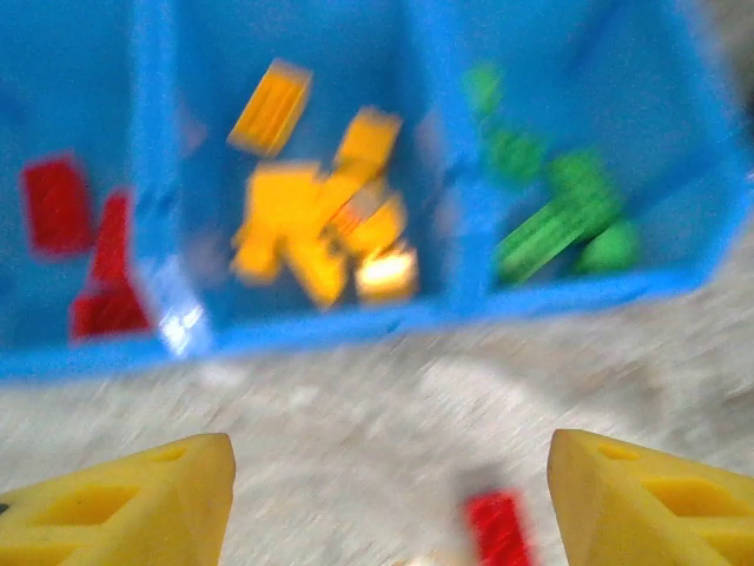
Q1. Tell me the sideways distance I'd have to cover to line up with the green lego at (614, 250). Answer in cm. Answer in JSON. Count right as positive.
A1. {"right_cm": 15.3}

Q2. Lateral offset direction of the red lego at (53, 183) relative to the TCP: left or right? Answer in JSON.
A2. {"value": "left"}

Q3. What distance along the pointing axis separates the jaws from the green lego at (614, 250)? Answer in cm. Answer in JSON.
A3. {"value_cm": 22.3}

